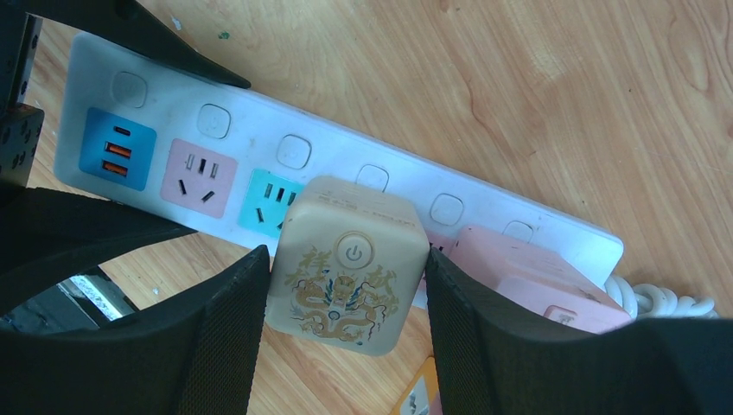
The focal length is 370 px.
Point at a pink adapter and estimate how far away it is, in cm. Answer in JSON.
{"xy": [518, 268], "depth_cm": 14.7}
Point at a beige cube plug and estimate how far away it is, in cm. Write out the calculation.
Location: (352, 245)
Opposite edges: (278, 246), (417, 285)
Apparent size = √((417 - 278)² + (285 - 246)²) = 144 px
Actual size ≈ 5.3 cm
Distance from the camera = focal length · actual size / apparent size = 370 · 5.3 / 144 = 13.6 cm
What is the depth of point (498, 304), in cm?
8.8
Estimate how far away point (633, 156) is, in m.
0.22
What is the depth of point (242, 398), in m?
0.11
